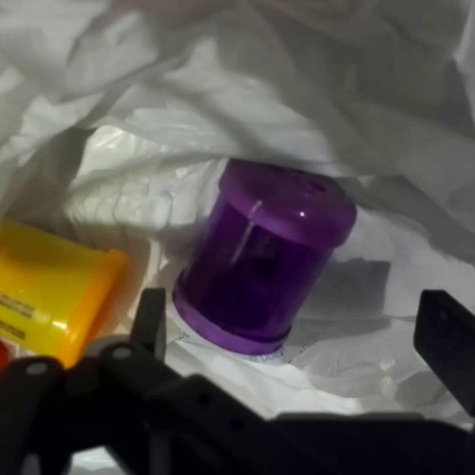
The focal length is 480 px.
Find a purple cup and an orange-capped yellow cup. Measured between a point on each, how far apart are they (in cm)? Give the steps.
Purple cup: at (283, 213), depth ≈ 14.1 cm
Orange-capped yellow cup: at (39, 287), depth ≈ 16.0 cm
Gap in the image plane ≈ 8.1 cm
Depth gap = 16.0 - 14.1 = 1.9 cm
Total distance = √(gap in the image plane² + depth gap²) = √(8.1² + 1.9²) = 8.3 cm
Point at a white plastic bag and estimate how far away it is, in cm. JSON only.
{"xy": [424, 99], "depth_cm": 9.1}
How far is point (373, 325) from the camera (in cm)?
20.6
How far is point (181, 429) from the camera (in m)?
0.087
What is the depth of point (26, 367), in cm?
10.6
